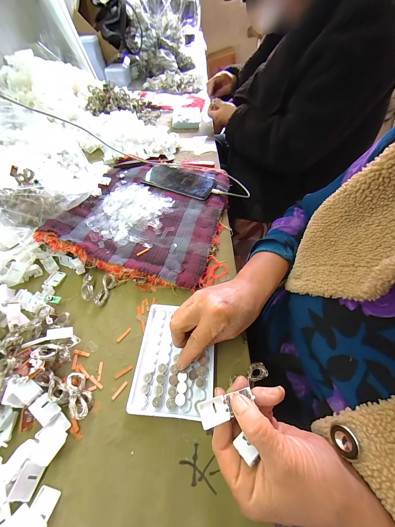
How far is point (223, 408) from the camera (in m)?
0.18
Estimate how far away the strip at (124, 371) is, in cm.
25.7
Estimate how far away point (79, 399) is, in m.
0.23
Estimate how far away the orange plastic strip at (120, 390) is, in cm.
24.5
